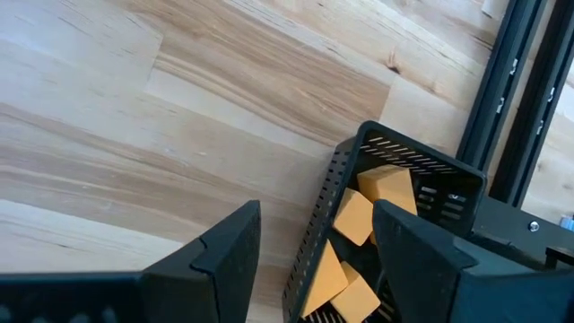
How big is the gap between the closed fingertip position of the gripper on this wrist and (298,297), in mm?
101

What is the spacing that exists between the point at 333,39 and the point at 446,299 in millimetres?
202

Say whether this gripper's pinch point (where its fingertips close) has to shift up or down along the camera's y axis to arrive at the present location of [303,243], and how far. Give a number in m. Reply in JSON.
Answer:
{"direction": "down", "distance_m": 0.042}

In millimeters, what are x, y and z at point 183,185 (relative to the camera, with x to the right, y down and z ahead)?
(-76, 16, 200)

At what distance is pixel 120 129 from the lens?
0.185 meters

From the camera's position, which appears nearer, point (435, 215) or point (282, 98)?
point (282, 98)

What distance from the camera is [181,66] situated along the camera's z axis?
0.632 ft

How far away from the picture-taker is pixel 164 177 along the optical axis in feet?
0.643

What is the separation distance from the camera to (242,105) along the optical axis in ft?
0.680

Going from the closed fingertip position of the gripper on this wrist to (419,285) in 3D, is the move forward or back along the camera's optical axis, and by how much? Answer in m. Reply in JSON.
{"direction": "back", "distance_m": 0.035}

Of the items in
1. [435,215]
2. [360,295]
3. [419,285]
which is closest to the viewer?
[419,285]

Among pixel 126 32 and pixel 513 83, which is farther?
pixel 513 83

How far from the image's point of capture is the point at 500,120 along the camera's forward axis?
25.6 centimetres

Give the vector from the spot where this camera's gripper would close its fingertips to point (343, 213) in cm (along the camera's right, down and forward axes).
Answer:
(2.5, 1.7, 9.4)

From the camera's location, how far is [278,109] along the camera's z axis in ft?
0.706

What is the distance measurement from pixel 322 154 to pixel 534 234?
0.225 metres

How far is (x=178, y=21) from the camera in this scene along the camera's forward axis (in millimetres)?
189

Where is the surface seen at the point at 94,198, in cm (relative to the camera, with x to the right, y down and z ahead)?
(-12.7, 2.3, 18.4)

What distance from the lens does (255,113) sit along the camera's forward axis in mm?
210

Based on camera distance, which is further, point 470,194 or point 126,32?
point 470,194

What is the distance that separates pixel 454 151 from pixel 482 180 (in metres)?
0.065

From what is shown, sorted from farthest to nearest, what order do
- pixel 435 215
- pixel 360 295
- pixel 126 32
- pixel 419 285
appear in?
pixel 435 215 → pixel 360 295 → pixel 126 32 → pixel 419 285

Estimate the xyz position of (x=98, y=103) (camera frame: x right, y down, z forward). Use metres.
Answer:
(-0.122, -0.037, 0.180)

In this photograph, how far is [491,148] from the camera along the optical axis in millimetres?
256

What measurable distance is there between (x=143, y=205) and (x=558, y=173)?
0.412 metres

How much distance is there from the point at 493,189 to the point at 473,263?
0.888 feet

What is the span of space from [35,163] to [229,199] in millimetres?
118
